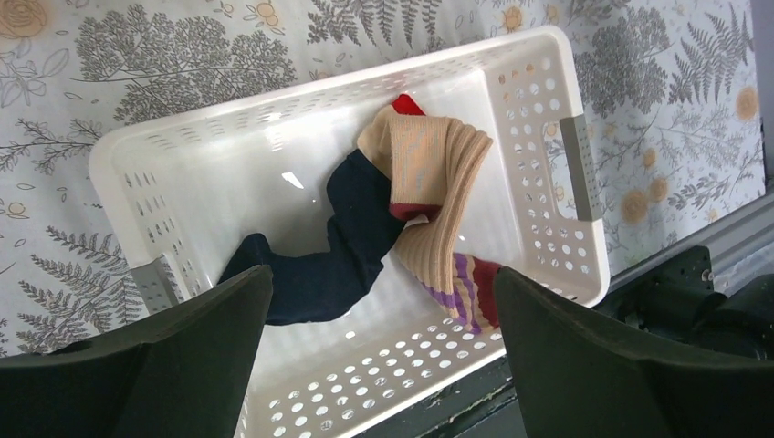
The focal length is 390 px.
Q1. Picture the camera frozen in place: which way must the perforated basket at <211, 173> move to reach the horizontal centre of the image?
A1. right

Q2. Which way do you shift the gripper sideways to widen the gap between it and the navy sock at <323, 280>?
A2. right

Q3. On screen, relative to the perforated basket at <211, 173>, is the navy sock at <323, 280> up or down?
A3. down

